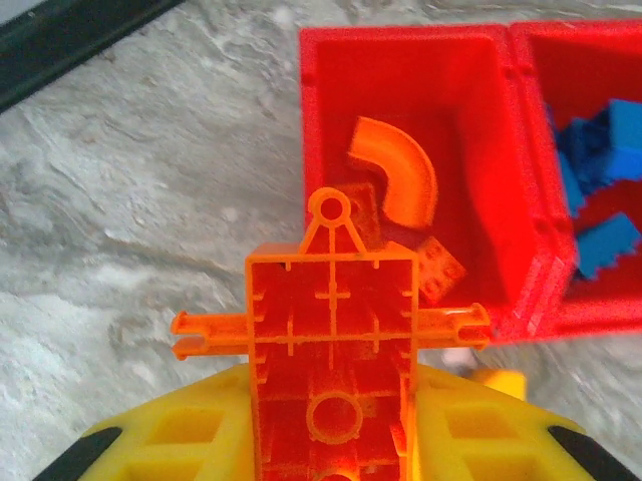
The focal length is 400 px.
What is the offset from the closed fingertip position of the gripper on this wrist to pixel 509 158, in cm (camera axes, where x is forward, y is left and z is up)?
(11.7, -9.7, 7.9)

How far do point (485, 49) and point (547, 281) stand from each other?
13.7cm

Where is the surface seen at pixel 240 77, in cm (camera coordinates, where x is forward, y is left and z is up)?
(30.2, 6.6, 12.6)

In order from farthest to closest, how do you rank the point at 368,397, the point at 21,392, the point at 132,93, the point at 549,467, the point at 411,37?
the point at 132,93 > the point at 21,392 > the point at 411,37 > the point at 368,397 > the point at 549,467

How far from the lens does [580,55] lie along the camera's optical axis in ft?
0.772

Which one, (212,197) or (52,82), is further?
(52,82)

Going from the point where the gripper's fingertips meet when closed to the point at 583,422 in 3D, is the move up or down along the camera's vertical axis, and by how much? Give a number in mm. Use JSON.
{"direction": "down", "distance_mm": 79}

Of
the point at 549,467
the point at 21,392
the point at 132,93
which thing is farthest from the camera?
the point at 132,93

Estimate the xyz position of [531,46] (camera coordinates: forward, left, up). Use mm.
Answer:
(227, -120, 114)

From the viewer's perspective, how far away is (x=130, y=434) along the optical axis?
62 millimetres

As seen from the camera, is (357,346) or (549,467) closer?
(549,467)

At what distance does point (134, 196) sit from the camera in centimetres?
27.6

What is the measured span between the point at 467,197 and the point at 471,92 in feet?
0.221

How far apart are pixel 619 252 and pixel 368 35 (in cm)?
19.8

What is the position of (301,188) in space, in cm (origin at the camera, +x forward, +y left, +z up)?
(28.0, 1.7, 3.7)

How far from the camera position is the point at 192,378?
24.6 cm

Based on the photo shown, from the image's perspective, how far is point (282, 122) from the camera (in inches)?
11.53

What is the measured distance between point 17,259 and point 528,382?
0.347 metres

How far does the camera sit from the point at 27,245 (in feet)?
0.870

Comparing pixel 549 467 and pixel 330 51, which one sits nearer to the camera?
pixel 549 467

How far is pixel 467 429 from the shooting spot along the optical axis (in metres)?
0.070

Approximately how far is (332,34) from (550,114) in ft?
0.522

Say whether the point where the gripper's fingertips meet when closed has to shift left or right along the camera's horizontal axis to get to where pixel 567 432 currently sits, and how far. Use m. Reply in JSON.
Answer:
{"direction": "right", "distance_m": 0.036}

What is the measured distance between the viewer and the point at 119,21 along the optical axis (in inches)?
11.77

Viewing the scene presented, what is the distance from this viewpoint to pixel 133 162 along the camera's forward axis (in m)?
0.282

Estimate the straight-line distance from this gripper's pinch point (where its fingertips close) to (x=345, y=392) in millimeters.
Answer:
18

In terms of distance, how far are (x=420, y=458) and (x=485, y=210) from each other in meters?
0.205
